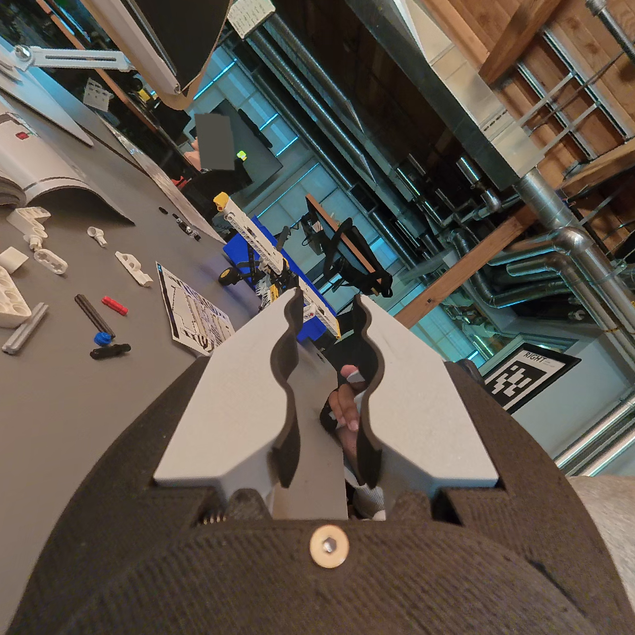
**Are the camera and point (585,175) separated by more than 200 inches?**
no

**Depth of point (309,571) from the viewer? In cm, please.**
roughly 4.7 centimeters

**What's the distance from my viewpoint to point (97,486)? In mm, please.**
roughly 64 millimeters

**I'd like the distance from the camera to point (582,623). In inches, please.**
roughly 1.6 inches

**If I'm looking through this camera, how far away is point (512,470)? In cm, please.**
roughly 6.2 centimeters

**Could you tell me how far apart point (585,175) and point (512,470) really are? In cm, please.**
roughly 348.8 centimeters

